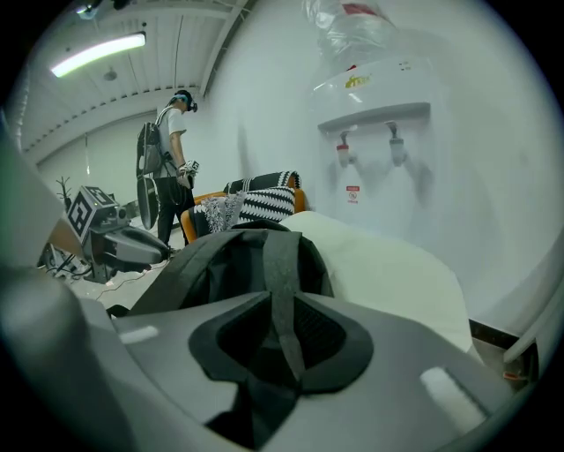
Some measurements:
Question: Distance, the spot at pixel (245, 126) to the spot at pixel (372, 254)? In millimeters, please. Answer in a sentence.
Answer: The estimated distance from the spot at pixel (372, 254) to the spot at pixel (245, 126) is 1505mm.

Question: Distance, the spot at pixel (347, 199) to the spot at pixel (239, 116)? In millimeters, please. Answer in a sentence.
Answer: The estimated distance from the spot at pixel (239, 116) to the spot at pixel (347, 199) is 1546mm.

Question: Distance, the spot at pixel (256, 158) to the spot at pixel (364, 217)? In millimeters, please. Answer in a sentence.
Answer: The estimated distance from the spot at pixel (364, 217) to the spot at pixel (256, 158) is 1146mm.

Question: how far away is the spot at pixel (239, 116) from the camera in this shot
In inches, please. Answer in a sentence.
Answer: Relative to the camera, the spot at pixel (239, 116) sits at a depth of 45.8in.

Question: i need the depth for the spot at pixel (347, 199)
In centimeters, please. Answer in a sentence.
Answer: Looking through the camera, the spot at pixel (347, 199) is about 30.8cm away.

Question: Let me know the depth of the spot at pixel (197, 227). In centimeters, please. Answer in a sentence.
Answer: The camera sees the spot at pixel (197, 227) at a depth of 49.2cm.

